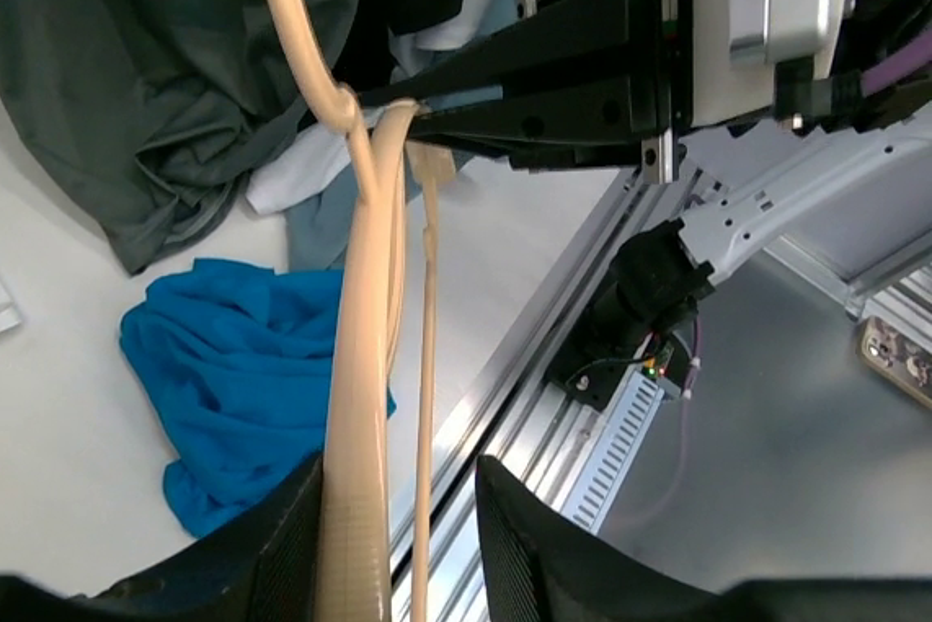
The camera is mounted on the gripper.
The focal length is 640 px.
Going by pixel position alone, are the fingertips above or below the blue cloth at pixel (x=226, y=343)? Below
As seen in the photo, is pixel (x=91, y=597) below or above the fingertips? Below
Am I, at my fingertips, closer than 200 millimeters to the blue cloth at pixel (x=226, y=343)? Nope
